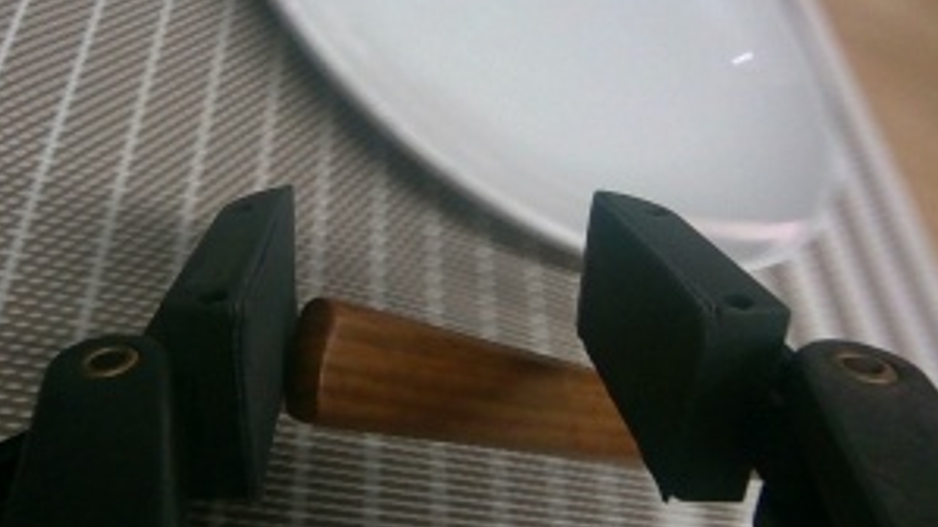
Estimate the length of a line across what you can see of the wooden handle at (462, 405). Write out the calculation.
True size ~ 1.5 cm
Edge pixels: (457, 441), (474, 339)
Size in pixels = sqrt((474 - 457)**2 + (441 - 339)**2) = 103 px
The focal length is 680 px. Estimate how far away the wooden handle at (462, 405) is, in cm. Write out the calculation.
Depth = focal length * true size / size in pixels = 680 * 1.5 / 103 = 9.9 cm
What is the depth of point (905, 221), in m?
0.243
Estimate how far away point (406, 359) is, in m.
0.094
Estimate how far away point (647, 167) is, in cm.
18.6
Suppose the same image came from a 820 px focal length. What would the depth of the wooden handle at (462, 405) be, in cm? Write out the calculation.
Depth = focal length * true size / size in pixels = 820 * 1.5 / 103 = 11.9 cm
